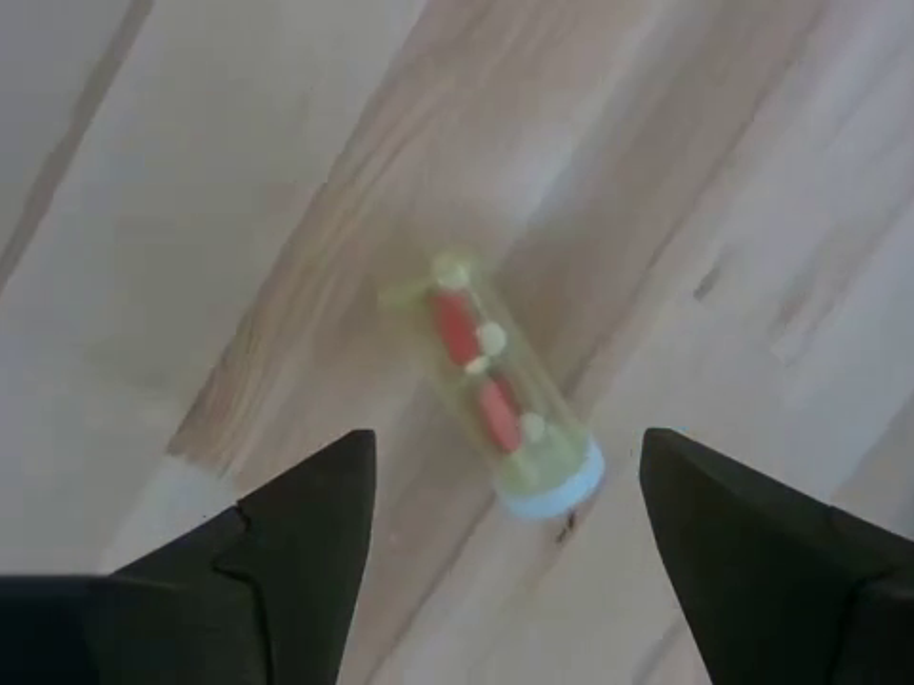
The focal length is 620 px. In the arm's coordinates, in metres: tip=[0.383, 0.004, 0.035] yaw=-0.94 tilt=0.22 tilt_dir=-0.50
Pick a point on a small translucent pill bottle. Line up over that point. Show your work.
Small translucent pill bottle: pixel (497, 391)
Going straight down, the gripper lands at: (457, 372)
Error right in the picture ≈ 0.010 m
Error up in the picture ≈ -0.005 m
Picture right, in the arm's axes = (cos(yaw), sin(yaw)) = (cos(-0.94), sin(-0.94)) = (0.590, -0.808)
Picture up, in the arm's axes = (-sin(yaw), cos(yaw)) = (0.808, 0.590)
Move = error right * picture right + error up * picture up = 0.010 * (0.590, -0.808) + (-0.005) * (0.808, 0.590) = (0.002, -0.011) m
Target = tip + move = (0.383, 0.004) + (0.002, -0.011) = (0.385, -0.007) m
Distance to move = sqrt(0.002^2 + (-0.011)^2) = 0.011 m
Lined up already (within 0.02 m)? 0.011 < 0.02, so yes
